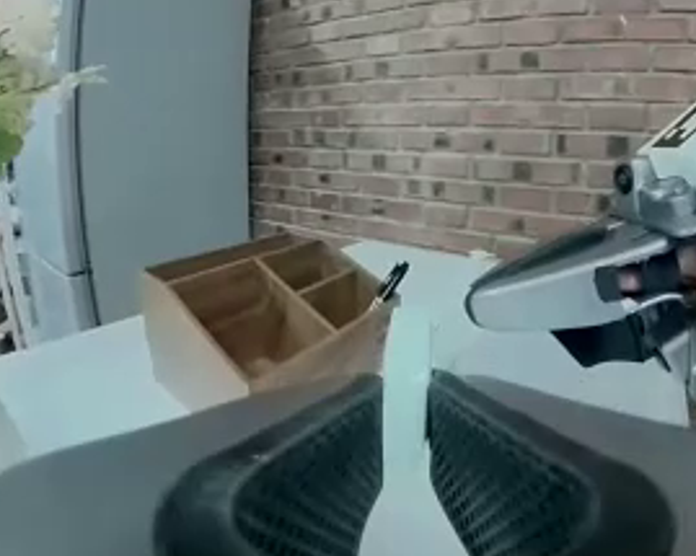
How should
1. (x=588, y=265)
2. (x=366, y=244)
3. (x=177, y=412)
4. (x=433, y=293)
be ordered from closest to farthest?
(x=588, y=265) < (x=177, y=412) < (x=433, y=293) < (x=366, y=244)

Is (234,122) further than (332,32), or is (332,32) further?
(234,122)

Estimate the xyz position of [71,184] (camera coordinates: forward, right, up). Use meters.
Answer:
(0.760, -0.607, 0.172)

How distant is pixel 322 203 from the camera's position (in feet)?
3.60

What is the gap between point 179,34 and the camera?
838 mm

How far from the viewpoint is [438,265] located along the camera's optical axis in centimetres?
72.2

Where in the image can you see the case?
(423,552)

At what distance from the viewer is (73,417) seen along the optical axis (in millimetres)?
321

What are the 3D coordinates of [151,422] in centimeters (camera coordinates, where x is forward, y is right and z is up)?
(33.0, -16.8, -12.9)

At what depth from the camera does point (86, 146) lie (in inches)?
29.98

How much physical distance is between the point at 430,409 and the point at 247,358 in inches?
11.88

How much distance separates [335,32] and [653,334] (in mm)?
1014

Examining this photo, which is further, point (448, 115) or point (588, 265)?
point (448, 115)

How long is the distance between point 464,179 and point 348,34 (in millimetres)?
494

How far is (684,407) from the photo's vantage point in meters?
0.29

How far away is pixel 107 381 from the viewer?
0.38 meters

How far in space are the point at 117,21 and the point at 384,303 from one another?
34.36 inches

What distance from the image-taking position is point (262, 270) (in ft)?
1.24
